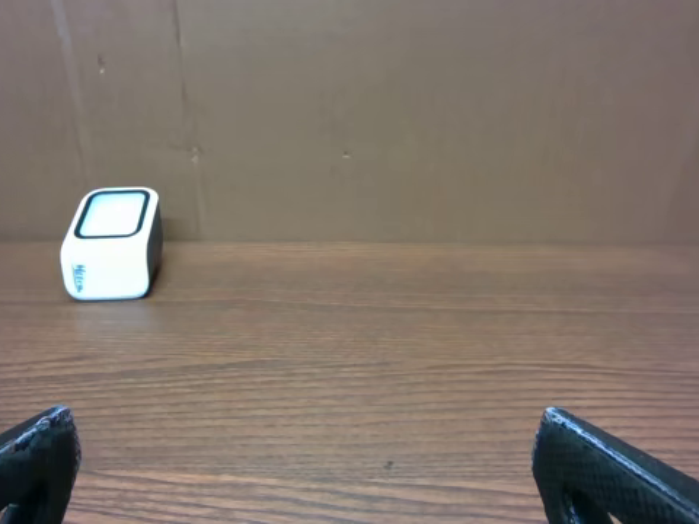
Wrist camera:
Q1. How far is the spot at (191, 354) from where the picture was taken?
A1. Looks like 0.414 metres.

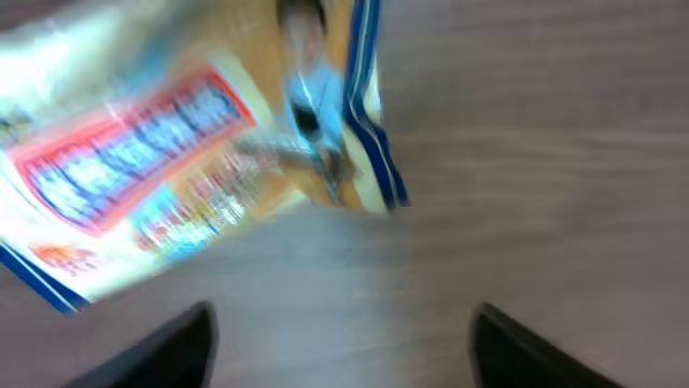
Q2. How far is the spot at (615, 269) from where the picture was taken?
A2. Looks like 0.256 metres.

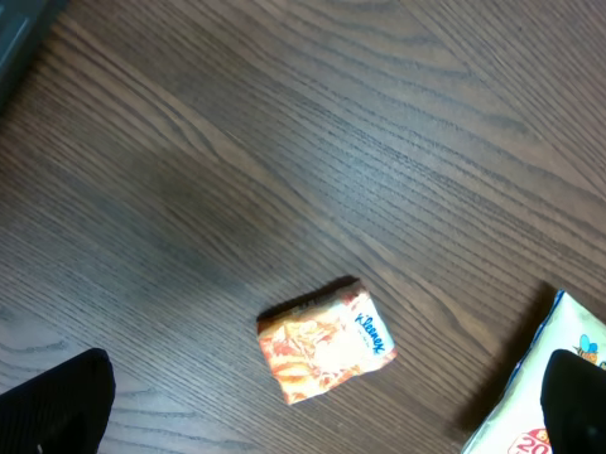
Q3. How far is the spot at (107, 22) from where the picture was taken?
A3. Looks like 0.225 metres.

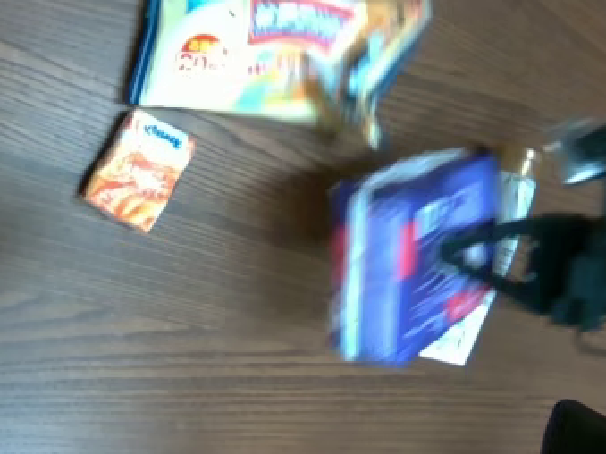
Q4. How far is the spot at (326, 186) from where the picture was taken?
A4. Looks like 0.502 metres.

